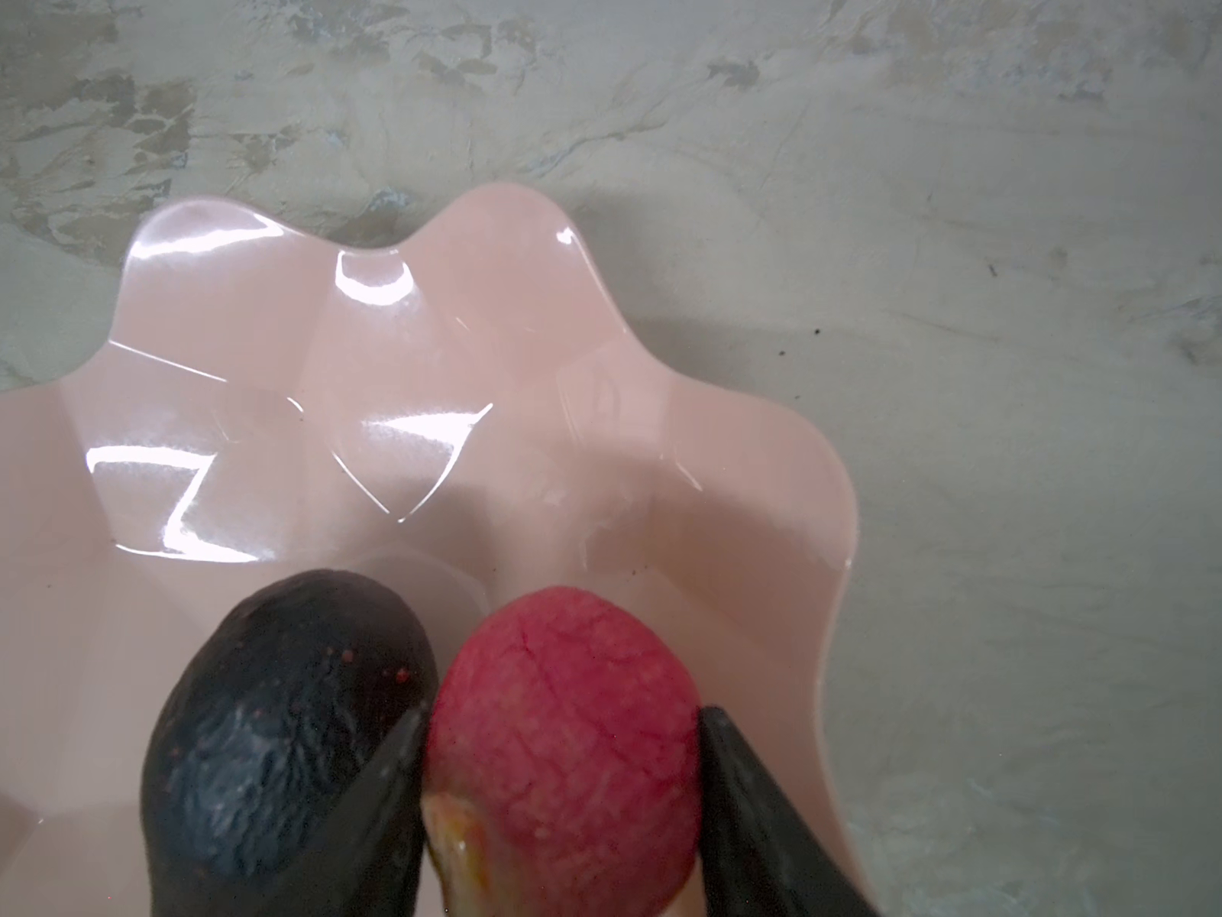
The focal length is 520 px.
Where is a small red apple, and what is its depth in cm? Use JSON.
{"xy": [564, 635], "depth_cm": 9.3}
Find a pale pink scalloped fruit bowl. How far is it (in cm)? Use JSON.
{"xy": [473, 358], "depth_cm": 17.3}
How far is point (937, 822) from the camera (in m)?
0.145
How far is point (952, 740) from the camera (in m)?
0.150
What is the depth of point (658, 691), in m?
0.089
